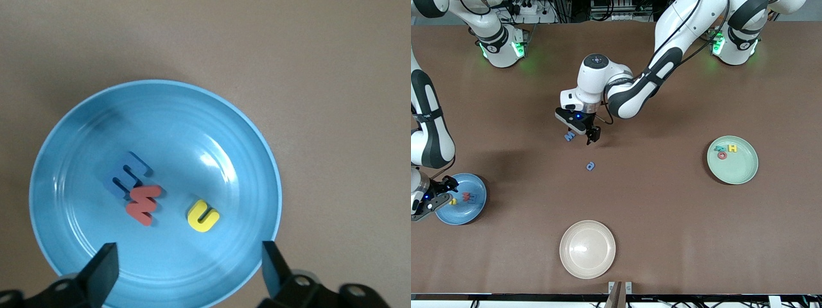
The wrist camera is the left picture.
Operator: Estimate the gripper-frame move that brings the fingertips to the blue plate @ (257, 147). In centimeters, please.
Robot: 5.1 cm right, 6.1 cm up, 4.3 cm forward
